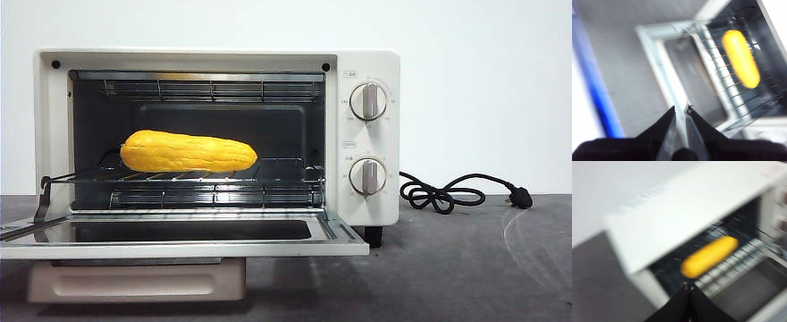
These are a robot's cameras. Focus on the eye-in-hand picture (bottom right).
Compared with the jaws, the corn @ column 709, row 257 is off to the right.
